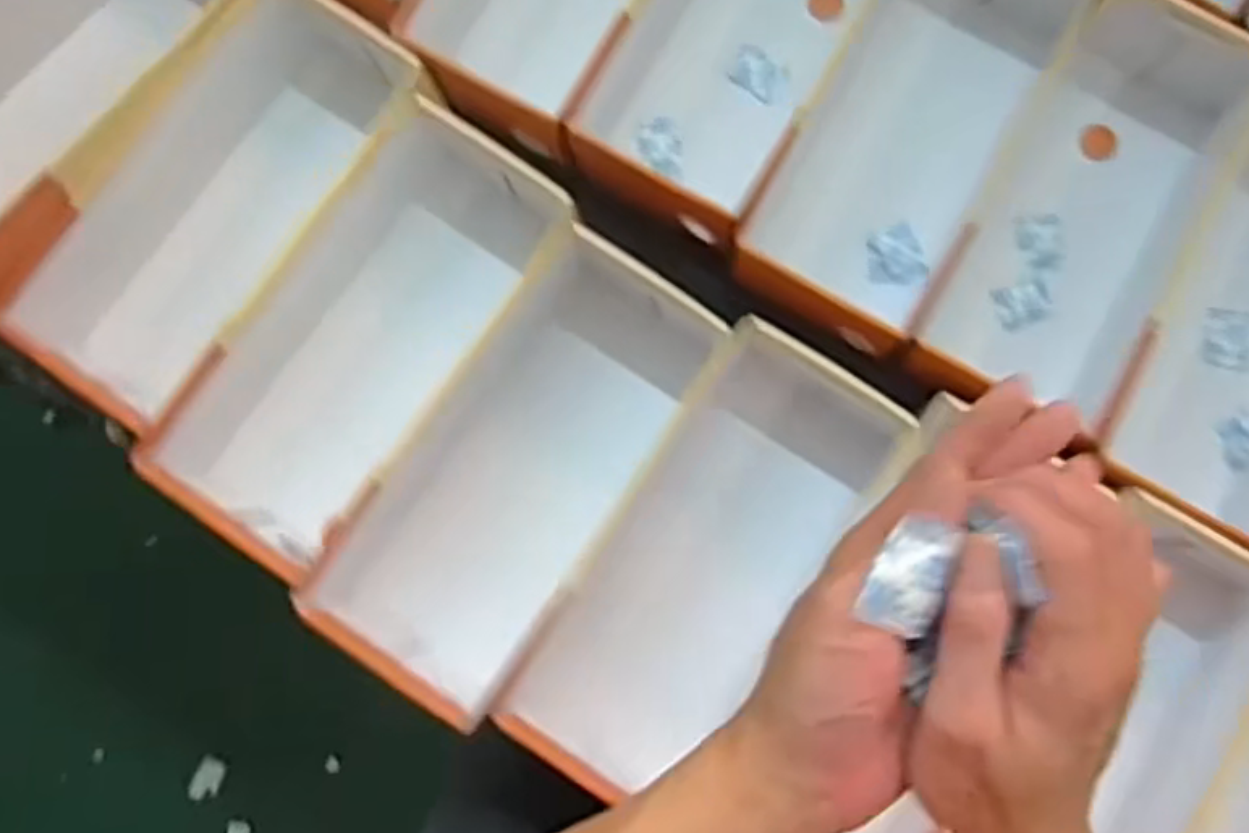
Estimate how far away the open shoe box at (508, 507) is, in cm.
64.1
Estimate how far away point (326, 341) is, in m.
0.606
